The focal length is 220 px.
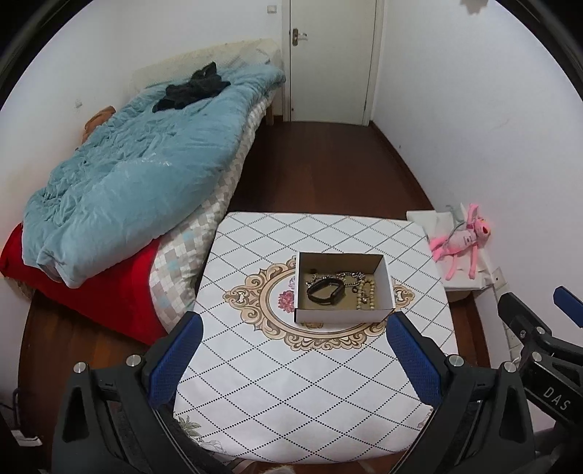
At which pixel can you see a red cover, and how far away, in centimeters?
[109,292], 40.0 centimeters

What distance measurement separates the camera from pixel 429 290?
0.438 metres

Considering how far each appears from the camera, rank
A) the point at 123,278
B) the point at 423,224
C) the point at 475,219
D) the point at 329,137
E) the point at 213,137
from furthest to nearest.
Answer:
the point at 329,137
the point at 423,224
the point at 475,219
the point at 213,137
the point at 123,278

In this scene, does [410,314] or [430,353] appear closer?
[430,353]

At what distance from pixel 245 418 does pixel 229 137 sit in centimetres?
76.6

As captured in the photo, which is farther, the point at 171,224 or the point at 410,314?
the point at 171,224

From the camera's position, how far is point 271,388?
32.5 centimetres

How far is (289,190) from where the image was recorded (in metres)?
1.323

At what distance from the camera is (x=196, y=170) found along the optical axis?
1.690 feet

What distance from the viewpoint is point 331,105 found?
1892 mm

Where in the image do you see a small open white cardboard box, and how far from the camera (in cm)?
[343,313], 35.7 cm

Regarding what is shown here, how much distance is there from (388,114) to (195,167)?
1790 mm

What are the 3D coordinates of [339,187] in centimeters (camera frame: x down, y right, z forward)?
(-37.8, 29.1, 135.1)

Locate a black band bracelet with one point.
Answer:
(325, 289)

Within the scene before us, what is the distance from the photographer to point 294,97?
183.8 centimetres

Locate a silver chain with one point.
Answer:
(349,277)

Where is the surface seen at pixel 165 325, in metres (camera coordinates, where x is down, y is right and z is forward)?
(0.179, -0.295, 0.434)

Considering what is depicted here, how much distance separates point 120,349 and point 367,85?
269.4 centimetres

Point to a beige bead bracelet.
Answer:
(365, 293)

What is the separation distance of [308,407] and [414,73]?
181.0 centimetres

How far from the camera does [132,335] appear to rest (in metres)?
0.515

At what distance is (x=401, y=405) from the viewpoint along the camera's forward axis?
0.961 feet

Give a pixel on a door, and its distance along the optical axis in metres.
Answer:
(331,58), 1.477 metres
